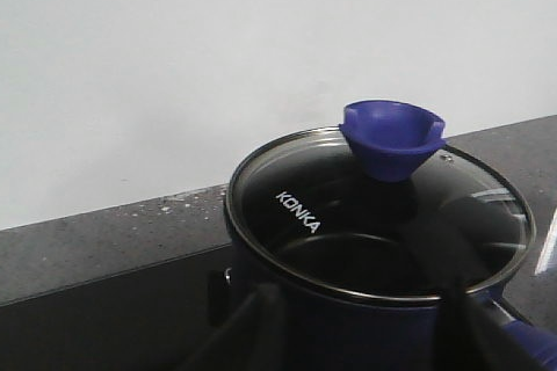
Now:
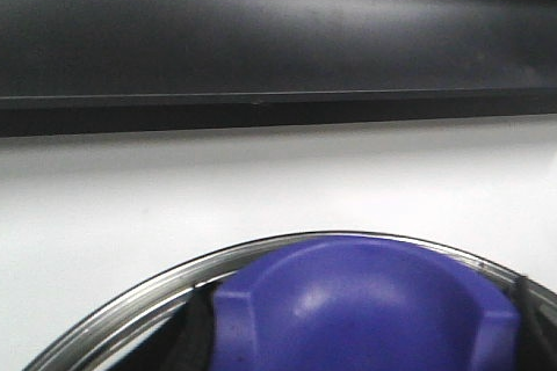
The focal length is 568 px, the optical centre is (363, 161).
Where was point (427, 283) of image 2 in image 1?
moved
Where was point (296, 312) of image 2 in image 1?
moved
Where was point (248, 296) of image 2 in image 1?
moved
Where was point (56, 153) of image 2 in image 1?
out of view
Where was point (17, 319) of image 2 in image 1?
out of view
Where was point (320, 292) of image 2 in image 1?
moved
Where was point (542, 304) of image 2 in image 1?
on the gripper
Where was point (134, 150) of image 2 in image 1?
out of view
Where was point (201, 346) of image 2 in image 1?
on the gripper
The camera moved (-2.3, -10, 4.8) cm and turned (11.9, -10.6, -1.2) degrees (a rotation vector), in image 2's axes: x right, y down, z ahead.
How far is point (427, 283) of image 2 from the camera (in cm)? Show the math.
Same point in image 1: it moved, so can't triangulate
Depth by eye ≈ 10.5 cm
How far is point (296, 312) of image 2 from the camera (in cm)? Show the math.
Same point in image 1: it moved, so can't triangulate
Depth by eye ≈ 9.9 cm
